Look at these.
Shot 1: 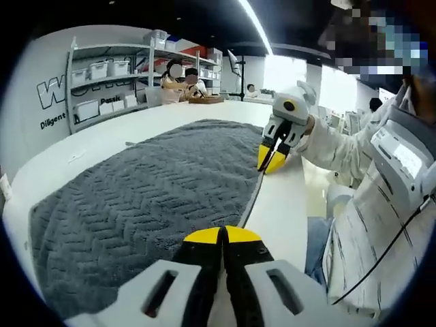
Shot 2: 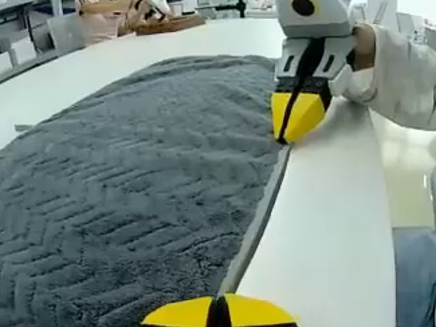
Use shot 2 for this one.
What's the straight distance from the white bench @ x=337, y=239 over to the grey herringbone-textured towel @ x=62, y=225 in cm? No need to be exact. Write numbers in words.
Seventeen centimetres

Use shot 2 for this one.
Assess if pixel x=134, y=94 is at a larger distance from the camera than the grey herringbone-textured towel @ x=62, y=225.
Yes

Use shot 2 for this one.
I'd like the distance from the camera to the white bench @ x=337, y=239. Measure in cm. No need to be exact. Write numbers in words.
Fifteen centimetres

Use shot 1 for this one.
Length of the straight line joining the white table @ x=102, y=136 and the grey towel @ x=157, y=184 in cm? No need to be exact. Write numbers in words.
Forty-eight centimetres

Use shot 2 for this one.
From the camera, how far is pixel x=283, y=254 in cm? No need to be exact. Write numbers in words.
Fifteen centimetres

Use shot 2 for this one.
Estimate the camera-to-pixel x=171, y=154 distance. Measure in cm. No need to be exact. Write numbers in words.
Twenty-three centimetres

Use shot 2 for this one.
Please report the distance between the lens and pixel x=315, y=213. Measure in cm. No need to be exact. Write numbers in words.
Seventeen centimetres

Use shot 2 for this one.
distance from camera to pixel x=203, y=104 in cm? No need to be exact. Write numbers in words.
Thirty-three centimetres

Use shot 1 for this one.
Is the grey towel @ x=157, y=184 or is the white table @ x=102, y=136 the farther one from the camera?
The white table

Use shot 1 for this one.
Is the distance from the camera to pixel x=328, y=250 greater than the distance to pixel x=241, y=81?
No

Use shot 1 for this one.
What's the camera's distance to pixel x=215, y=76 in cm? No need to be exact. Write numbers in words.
Four hundred eighteen centimetres

